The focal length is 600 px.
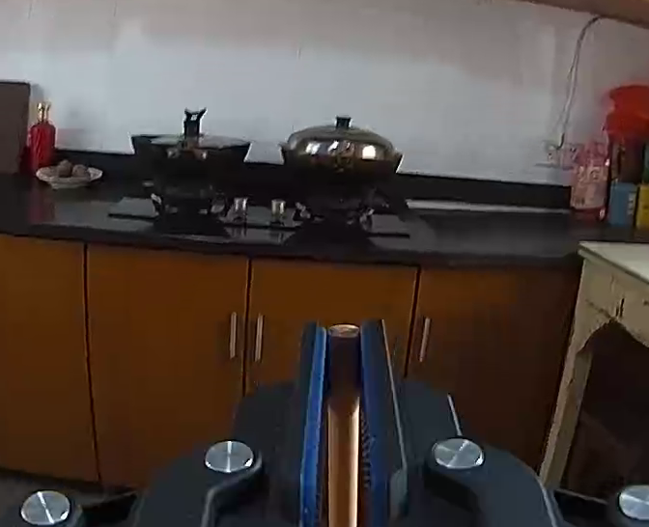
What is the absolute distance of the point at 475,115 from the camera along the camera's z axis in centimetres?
179.8

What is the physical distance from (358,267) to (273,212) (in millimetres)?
259

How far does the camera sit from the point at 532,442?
148.3 cm

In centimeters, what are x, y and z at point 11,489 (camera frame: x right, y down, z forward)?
(-84.1, 63.4, 137.3)

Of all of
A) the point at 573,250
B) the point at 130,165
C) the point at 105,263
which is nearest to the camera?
the point at 105,263

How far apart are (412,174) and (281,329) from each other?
0.753m

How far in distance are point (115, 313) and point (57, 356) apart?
199mm

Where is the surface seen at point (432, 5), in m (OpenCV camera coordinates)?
(0.333, -0.794, 1.700)

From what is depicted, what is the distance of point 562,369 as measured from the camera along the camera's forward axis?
4.671 ft

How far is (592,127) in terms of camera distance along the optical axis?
184.1 centimetres

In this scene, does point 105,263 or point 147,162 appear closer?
point 105,263

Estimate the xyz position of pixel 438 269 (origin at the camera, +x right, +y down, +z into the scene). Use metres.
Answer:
(0.255, 0.016, 1.322)

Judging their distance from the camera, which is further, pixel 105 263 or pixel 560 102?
pixel 560 102

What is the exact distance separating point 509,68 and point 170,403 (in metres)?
1.411

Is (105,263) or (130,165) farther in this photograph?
(130,165)

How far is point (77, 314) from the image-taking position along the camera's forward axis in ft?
4.215

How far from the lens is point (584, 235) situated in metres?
1.561

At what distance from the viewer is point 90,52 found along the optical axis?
1.655m

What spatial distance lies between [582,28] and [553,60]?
16.4 cm

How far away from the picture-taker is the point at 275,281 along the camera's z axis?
4.265 feet

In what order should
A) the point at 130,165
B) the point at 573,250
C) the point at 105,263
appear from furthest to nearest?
the point at 130,165
the point at 573,250
the point at 105,263

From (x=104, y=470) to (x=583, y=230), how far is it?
4.845 ft

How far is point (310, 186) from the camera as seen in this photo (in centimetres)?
151.2
